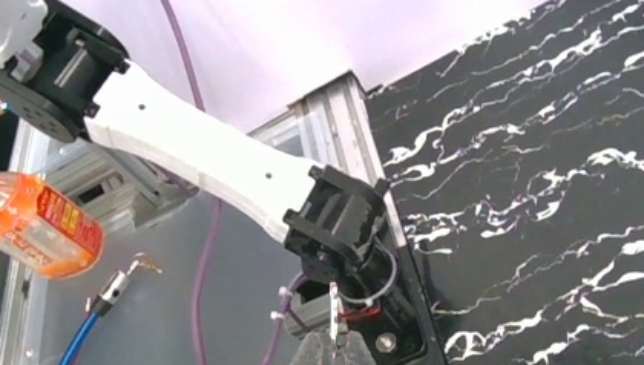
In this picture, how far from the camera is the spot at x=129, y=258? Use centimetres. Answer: 88.0
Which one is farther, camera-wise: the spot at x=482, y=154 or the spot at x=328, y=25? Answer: spot at x=328, y=25
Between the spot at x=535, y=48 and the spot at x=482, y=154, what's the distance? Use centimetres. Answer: 15.2
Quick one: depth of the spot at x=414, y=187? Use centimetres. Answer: 71.8
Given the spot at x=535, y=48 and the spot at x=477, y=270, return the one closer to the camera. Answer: spot at x=477, y=270
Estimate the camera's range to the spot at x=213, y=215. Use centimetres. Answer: 85.0
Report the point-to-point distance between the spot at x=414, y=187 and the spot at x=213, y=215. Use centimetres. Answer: 27.3
